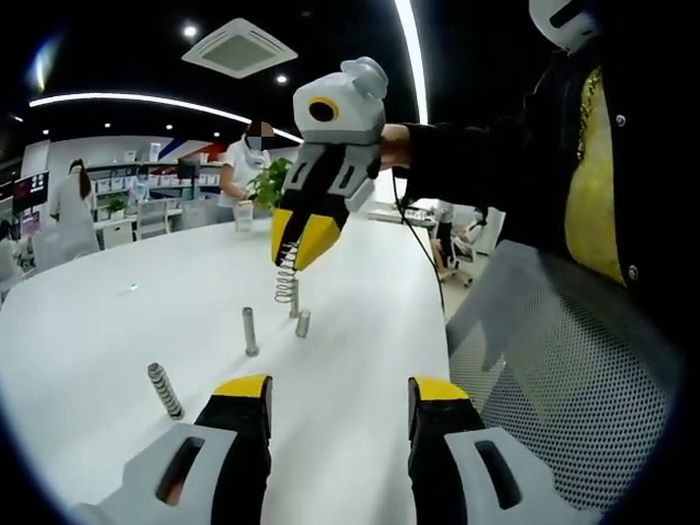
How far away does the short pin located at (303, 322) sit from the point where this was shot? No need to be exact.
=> roughly 12 inches
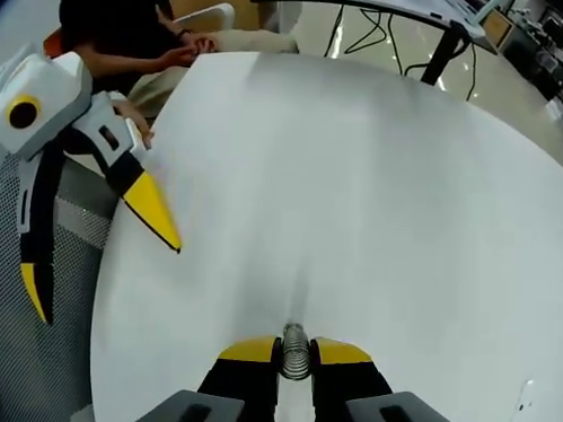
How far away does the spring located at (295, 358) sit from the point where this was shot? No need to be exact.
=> roughly 4 inches
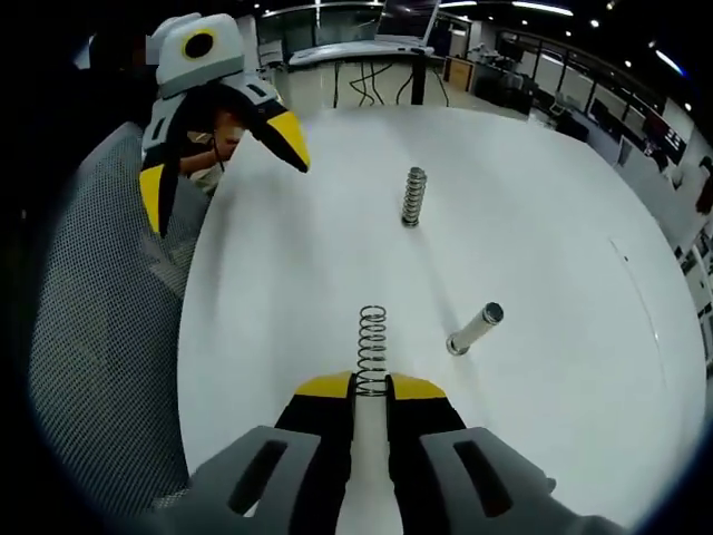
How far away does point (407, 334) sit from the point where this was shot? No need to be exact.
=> roughly 6 inches
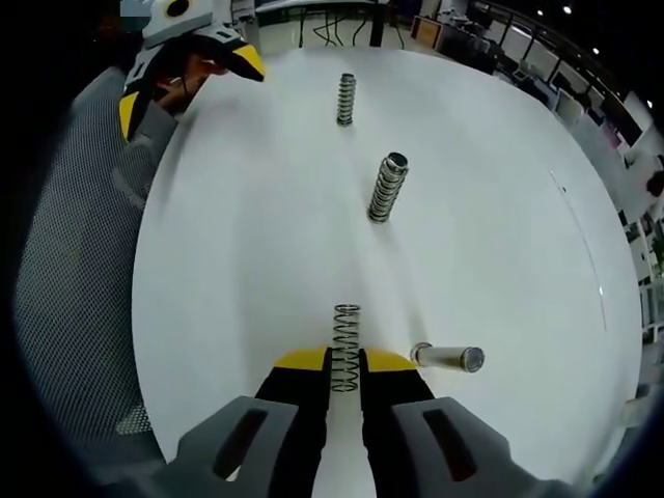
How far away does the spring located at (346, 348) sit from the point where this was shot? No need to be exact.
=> roughly 5 inches
